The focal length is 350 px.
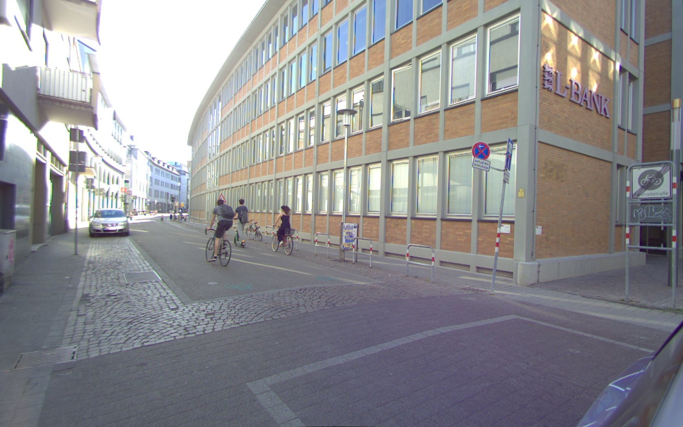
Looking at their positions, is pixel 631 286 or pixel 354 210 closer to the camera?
pixel 631 286

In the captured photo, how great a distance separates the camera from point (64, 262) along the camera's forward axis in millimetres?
9446

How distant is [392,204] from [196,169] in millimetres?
43673

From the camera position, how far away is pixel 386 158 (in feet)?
41.8

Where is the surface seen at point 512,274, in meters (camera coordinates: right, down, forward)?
(4.42, 1.59, 8.93)

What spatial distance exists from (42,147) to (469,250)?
15092mm

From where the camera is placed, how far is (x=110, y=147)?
2185 inches

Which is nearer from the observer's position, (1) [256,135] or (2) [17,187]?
(2) [17,187]

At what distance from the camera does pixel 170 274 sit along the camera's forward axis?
798 centimetres

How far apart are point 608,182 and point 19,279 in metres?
15.7

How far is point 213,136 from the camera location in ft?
128

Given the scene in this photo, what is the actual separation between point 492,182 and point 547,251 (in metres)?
2.18

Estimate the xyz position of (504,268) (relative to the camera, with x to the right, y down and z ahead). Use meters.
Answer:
(4.31, 1.47, 9.10)

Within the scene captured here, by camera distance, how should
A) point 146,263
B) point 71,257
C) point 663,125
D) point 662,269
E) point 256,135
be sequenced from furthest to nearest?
point 256,135 > point 663,125 > point 662,269 > point 71,257 > point 146,263

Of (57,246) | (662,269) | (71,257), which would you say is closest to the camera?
(71,257)

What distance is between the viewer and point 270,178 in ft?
72.0

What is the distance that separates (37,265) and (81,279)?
2.23 m

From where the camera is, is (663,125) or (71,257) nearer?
(71,257)

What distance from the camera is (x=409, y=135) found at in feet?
39.2

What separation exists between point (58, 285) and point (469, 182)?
9960 mm

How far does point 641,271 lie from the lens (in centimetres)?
1063

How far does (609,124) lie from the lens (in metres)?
11.3

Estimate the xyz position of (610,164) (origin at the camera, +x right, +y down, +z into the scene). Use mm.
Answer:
(8860, -1383, 11418)
